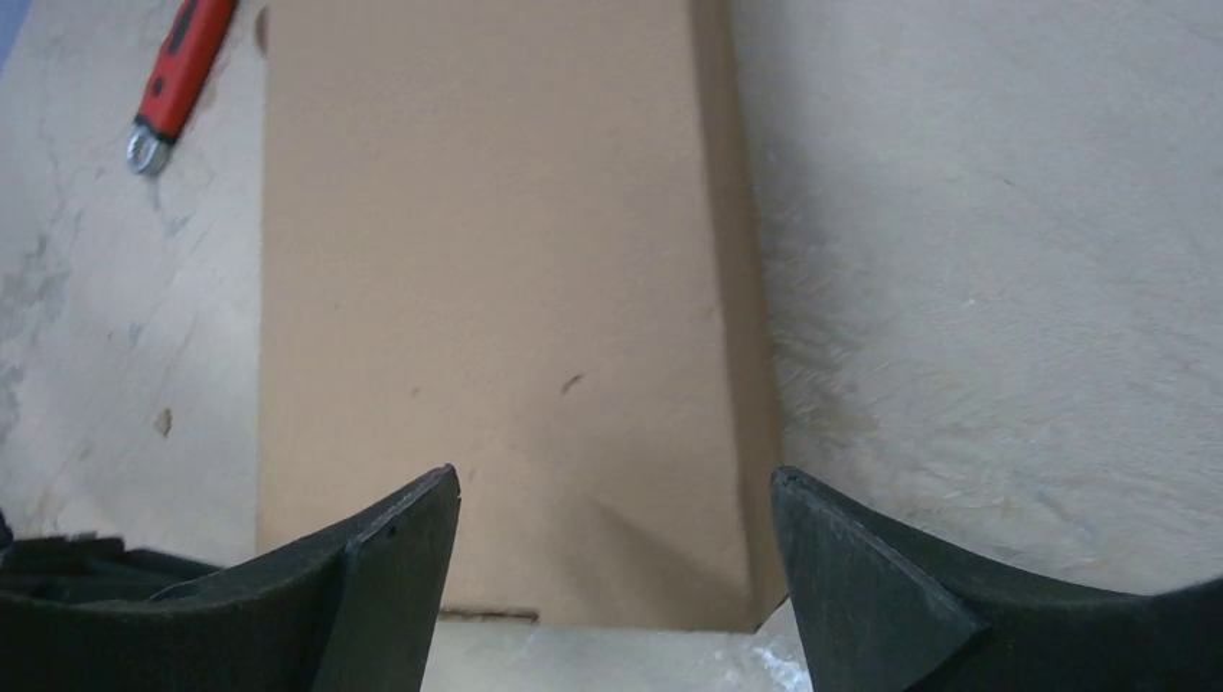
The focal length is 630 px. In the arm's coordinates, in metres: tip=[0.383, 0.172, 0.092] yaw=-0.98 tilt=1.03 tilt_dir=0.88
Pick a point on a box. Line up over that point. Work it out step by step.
Box: at (515, 335)
Going straight down, the gripper lands at: (645, 463)
Error right in the image: about -0.040 m
Error up in the image: about 0.037 m
Image right, in the arm's axes = (cos(yaw), sin(yaw)) = (cos(-0.98), sin(-0.98)) = (0.557, -0.830)
Image up, in the arm's axes = (-sin(yaw), cos(yaw)) = (0.830, 0.557)
Move = error right * image right + error up * image up = -0.040 * (0.557, -0.830) + 0.037 * (0.830, 0.557) = (0.008, 0.054) m
Target = tip + move = (0.383, 0.172) + (0.008, 0.054) = (0.391, 0.226) m
Length of the move = sqrt(0.008^2 + 0.054^2) = 0.055 m
Lined up before the move (within 0.02 m)? 0.055 >= 0.02, so no
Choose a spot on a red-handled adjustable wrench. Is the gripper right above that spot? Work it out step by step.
Red-handled adjustable wrench: at (176, 104)
Going straight down, the gripper lands at: (645, 463)
Error right in the image: about -0.334 m
Error up in the image: about 0.214 m
Image right, in the arm's axes = (cos(yaw), sin(yaw)) = (cos(-0.98), sin(-0.98)) = (0.557, -0.830)
Image up, in the arm's axes = (-sin(yaw), cos(yaw)) = (0.830, 0.557)
Move = error right * image right + error up * image up = -0.334 * (0.557, -0.830) + 0.214 * (0.830, 0.557) = (-0.008, 0.396) m
Target = tip + move = (0.383, 0.172) + (-0.008, 0.396) = (0.375, 0.568) m
Length of the move = sqrt((-0.008)^2 + 0.396^2) = 0.396 m
Lined up (within 0.02 m)? 0.396 >= 0.02, so no
